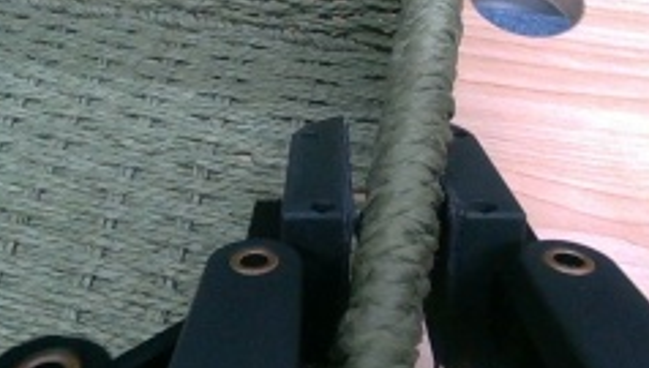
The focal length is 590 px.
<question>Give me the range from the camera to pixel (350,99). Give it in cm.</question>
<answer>20.8 centimeters</answer>
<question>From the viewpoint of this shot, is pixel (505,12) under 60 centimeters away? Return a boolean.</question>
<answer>true</answer>
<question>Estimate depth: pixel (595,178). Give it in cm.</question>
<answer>20.0 centimeters</answer>
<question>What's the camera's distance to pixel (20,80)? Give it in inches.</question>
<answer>8.4 inches</answer>
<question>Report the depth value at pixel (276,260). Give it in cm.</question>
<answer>7.3 centimeters</answer>
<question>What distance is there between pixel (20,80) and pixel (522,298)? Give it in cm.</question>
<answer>20.4 centimeters</answer>
